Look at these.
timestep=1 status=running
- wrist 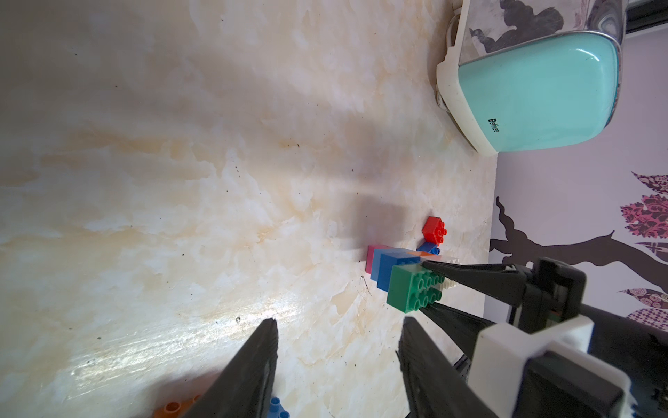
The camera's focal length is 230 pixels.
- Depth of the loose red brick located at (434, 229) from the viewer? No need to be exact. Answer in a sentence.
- Relative to the camera, the loose red brick located at (434, 229) sits at a depth of 36 cm.
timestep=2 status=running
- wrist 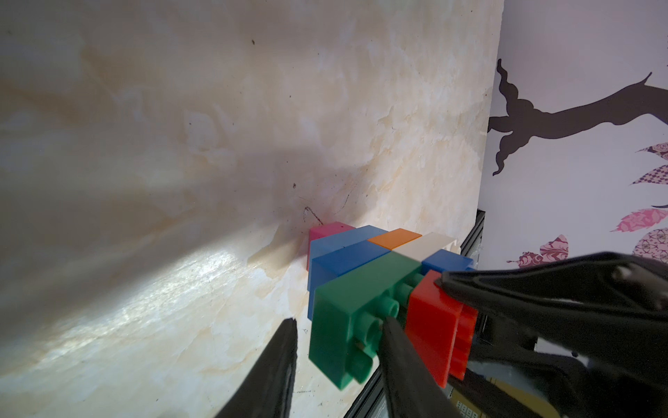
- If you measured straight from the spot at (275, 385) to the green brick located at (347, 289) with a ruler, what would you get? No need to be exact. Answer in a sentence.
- The Euclidean distance from the spot at (275, 385) to the green brick located at (347, 289) measures 4 cm.
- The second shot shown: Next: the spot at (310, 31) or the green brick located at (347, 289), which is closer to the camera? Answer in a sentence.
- Depth-wise, of the spot at (310, 31) and the green brick located at (347, 289), the nearer is the green brick located at (347, 289).
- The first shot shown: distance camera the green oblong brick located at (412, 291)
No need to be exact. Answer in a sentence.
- The image puts the green oblong brick located at (412, 291) at a depth of 20 cm.
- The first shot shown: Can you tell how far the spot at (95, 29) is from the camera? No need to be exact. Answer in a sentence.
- The distance from the camera to the spot at (95, 29) is 12 cm.
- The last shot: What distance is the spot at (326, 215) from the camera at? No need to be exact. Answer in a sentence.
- The camera is separated from the spot at (326, 215) by 18 cm.
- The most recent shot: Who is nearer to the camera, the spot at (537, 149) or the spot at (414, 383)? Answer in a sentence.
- Measured from the camera, the closer of the spot at (537, 149) and the spot at (414, 383) is the spot at (414, 383).
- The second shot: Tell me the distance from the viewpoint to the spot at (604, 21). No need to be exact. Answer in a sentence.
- Looking through the camera, the spot at (604, 21) is about 42 cm away.
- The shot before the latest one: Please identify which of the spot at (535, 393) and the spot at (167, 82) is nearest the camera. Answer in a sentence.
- The spot at (535, 393) and the spot at (167, 82) differ in depth, and the closer of them is the spot at (535, 393).
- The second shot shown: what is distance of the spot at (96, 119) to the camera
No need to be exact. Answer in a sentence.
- In camera coordinates, the spot at (96, 119) has a depth of 8 cm.
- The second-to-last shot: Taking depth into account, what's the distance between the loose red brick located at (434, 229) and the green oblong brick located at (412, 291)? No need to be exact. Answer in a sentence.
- Going straight from the loose red brick located at (434, 229) to the green oblong brick located at (412, 291) covers 19 cm.
